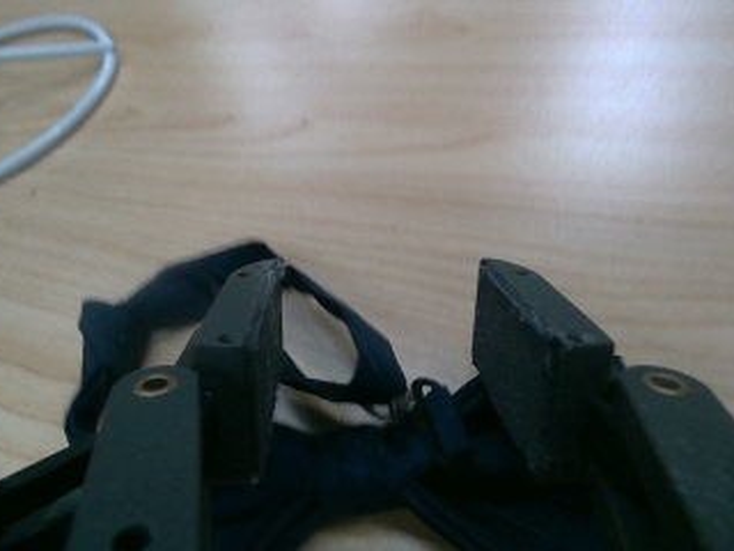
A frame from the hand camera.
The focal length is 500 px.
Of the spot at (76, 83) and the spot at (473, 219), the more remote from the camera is the spot at (76, 83).
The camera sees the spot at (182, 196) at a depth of seventeen centimetres.
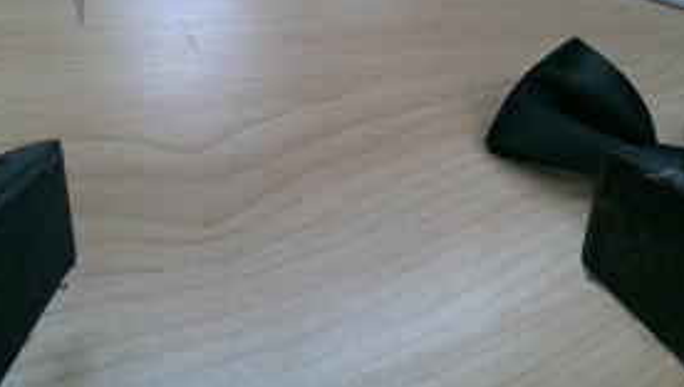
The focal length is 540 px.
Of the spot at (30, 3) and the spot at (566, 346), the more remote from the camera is the spot at (30, 3).
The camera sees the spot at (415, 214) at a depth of sixteen centimetres.
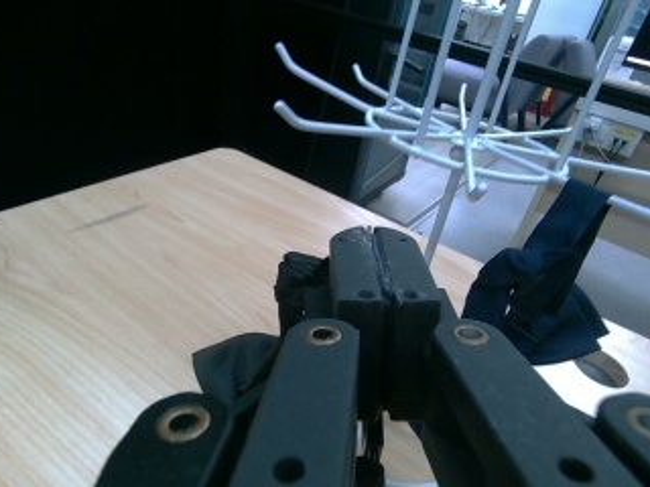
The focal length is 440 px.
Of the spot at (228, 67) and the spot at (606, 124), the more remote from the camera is the spot at (228, 67).
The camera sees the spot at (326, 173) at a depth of one hundred sixty-three centimetres.
